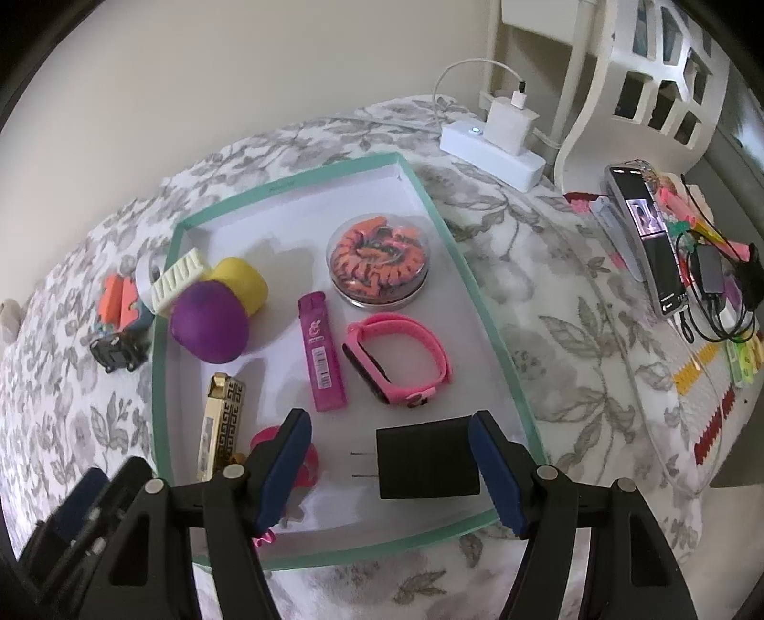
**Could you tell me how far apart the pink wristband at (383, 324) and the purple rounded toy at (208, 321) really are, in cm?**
10.6 centimetres

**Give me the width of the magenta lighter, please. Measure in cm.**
1.9 centimetres

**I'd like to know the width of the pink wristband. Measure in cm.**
5.0 centimetres

